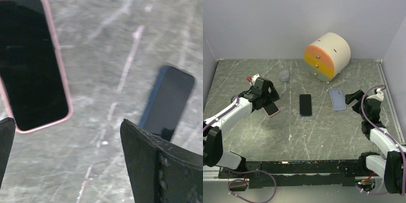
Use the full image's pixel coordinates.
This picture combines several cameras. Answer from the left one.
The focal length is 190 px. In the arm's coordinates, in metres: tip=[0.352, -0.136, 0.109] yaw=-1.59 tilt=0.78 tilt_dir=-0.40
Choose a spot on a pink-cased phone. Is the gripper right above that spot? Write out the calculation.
Pink-cased phone: at (22, 64)
Where the gripper would land: (45, 102)
Offset right in the image ≈ -0.025 m
Offset up in the image ≈ 0.045 m
Image right, in the arm's axes = (cos(yaw), sin(yaw)) = (cos(-1.59), sin(-1.59)) = (-0.019, -1.000)
Image up, in the arm's axes = (-sin(yaw), cos(yaw)) = (1.000, -0.019)
Move = offset right × image right + offset up × image up = -0.025 × (-0.019, -1.000) + 0.045 × (1.000, -0.019) = (0.045, 0.024) m
Target = tip + move = (0.352, -0.136) + (0.045, 0.024) = (0.397, -0.112) m
Distance to move = √(0.045² + 0.024²) = 0.051 m
Lined up (within 0.02 m)? 0.051 ≥ 0.02, so no
